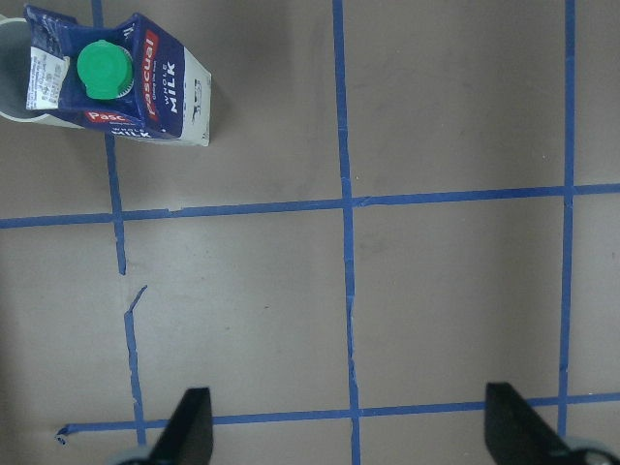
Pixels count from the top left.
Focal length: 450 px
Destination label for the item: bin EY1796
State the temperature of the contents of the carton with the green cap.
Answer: Can't tell from the photo.
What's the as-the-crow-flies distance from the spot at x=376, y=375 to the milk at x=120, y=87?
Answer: 38.9 cm
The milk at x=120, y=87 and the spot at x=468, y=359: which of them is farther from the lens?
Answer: the spot at x=468, y=359
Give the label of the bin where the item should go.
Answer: EY1796
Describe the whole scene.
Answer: A grey-brown surface is marked with a grid of blue lines, some of them broken or peeling on the left. A blue and white milk carton with a green cap is at the top left, next to a whitish, round-rimmed object that is partly out of view. Two dark, blurry gripper fingers show at the bottom edge.
